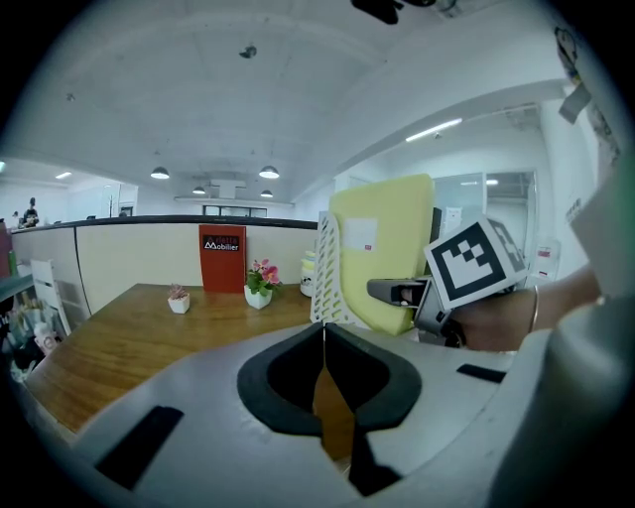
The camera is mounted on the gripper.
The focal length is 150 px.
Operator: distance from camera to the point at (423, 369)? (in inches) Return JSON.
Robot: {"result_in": 1.8}
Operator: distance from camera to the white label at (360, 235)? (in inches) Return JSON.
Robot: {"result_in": 10.4}
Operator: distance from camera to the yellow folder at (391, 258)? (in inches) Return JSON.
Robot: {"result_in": 8.2}
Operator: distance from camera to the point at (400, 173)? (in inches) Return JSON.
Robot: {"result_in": 125.0}
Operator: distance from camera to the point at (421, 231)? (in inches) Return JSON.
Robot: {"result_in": 6.9}
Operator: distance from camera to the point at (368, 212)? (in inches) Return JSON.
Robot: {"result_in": 9.9}
